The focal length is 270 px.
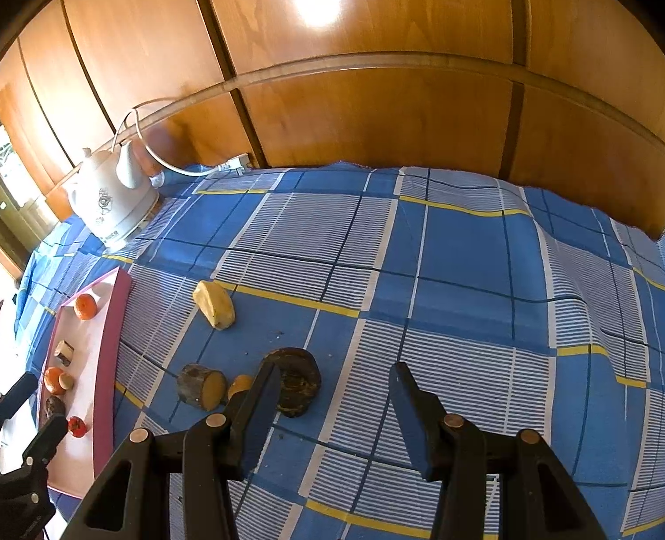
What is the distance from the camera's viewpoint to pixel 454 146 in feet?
1.029

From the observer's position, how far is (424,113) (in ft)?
0.962

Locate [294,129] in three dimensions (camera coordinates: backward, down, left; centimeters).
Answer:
(-37.0, -21.3, 5.7)

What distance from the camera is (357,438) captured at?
161 mm

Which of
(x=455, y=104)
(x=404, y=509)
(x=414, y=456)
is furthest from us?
(x=455, y=104)

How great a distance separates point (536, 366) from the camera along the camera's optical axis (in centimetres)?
16.2

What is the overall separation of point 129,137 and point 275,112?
38.7 cm

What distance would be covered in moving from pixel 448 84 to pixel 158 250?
443 mm

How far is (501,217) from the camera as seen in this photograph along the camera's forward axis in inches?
10.19

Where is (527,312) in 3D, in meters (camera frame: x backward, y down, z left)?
(-0.192, 0.033, -0.171)

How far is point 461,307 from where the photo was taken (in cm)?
21.0

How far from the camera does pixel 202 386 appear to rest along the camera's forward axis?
0.172 meters

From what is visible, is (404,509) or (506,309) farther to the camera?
(506,309)

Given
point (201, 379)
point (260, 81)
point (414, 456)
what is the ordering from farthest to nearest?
point (260, 81)
point (201, 379)
point (414, 456)

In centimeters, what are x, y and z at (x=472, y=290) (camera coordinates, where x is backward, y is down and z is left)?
(-21.8, 1.6, -12.4)

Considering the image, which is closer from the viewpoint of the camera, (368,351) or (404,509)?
(404,509)

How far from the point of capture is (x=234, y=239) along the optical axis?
0.314 metres

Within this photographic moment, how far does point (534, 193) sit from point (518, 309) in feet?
0.657

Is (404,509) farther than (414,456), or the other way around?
(404,509)

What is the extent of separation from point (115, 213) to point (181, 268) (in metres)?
0.202

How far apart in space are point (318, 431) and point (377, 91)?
371 millimetres

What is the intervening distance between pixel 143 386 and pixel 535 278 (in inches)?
15.76

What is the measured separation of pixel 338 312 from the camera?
0.753 ft
